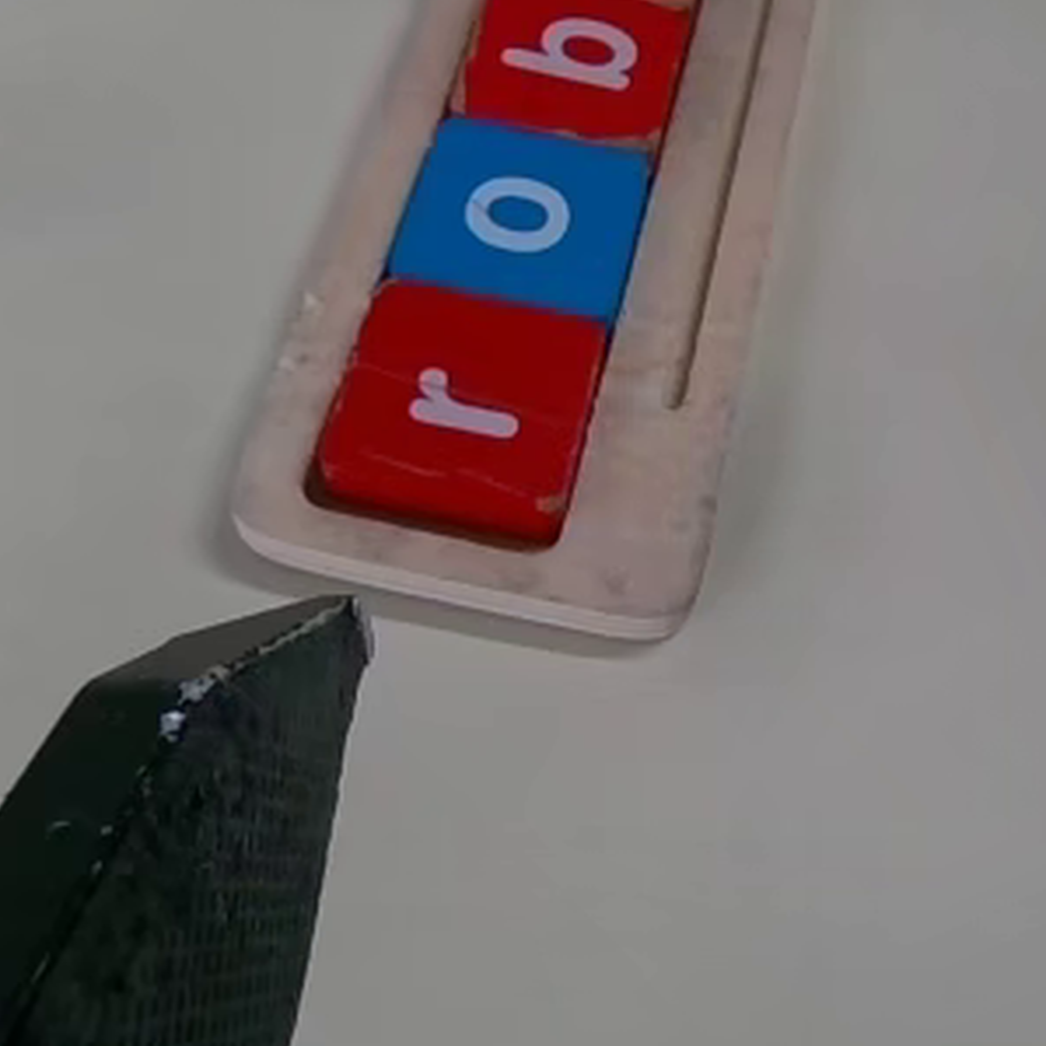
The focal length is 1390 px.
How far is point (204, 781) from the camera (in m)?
0.074
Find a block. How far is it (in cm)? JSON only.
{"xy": [463, 397], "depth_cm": 17.6}
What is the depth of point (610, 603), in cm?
17.1
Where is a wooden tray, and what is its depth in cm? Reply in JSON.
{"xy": [620, 575], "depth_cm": 17.3}
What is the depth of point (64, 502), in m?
0.168
